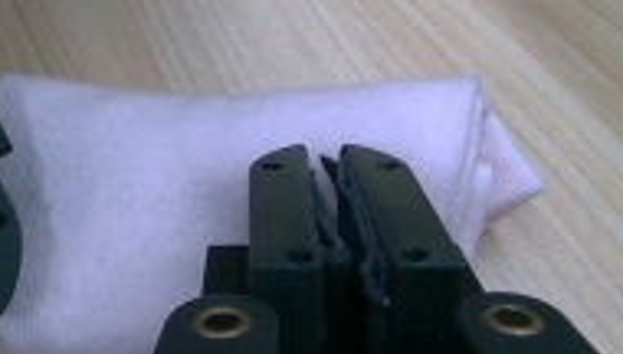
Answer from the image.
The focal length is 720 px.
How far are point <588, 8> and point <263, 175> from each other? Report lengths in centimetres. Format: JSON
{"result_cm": 12.2}
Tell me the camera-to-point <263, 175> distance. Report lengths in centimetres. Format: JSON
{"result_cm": 8.5}
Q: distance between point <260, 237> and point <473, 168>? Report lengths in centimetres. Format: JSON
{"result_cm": 4.1}
